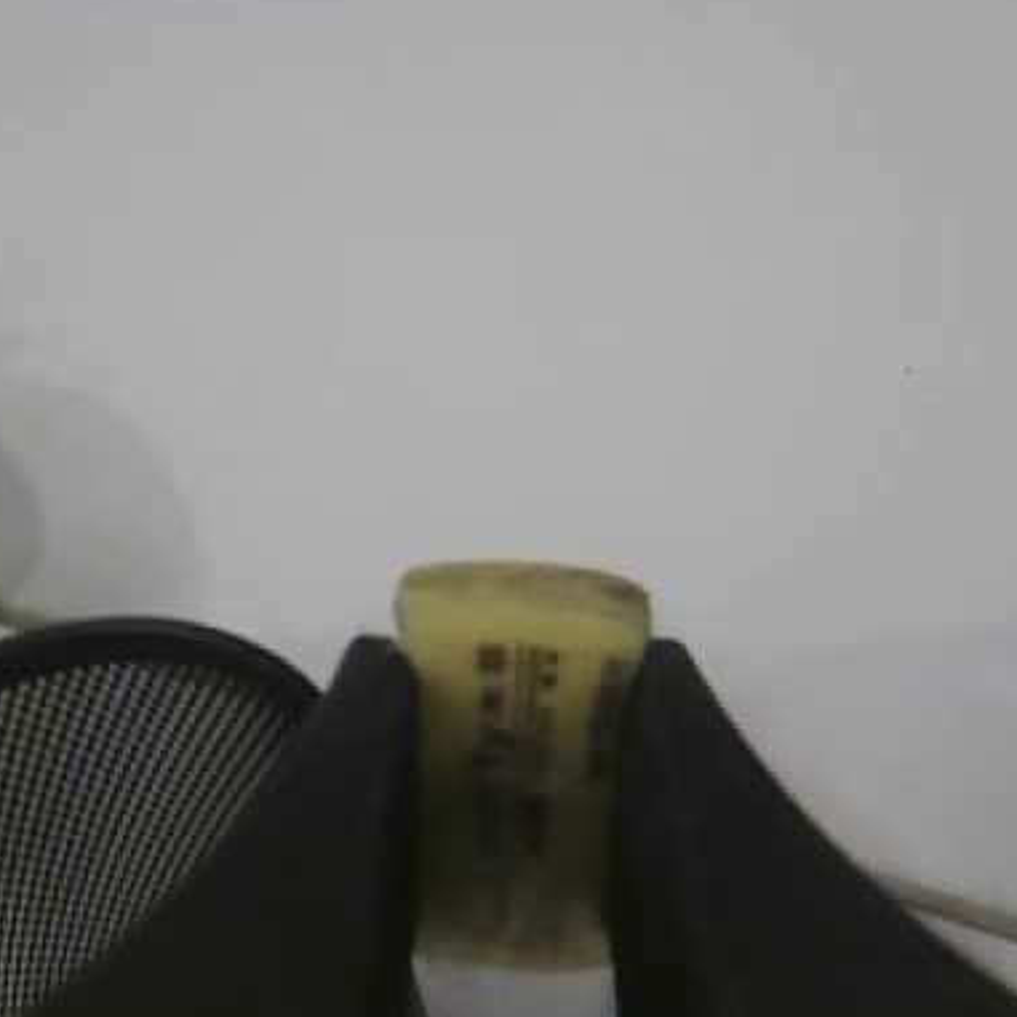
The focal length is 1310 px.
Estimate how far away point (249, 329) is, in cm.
39.6
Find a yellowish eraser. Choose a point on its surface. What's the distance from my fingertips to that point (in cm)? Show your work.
Where the fingertips would meet: at (506, 673), depth ≈ 12.1 cm
Yellowish eraser: at (516, 746), depth ≈ 10.6 cm
Ahead = object depth - fingertip depth = 10.6 - 12.1 = -1.5 cm
Right of the fingertips ≈ 0.1 cm
Down from the fingertips ≈ 0.3 cm
Total distance = √(ahead² + right² + down²) = √((-1.5)² + 0.1² + 0.3²) = 1.5 cm
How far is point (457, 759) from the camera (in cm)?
10.7
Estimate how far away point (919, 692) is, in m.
0.279
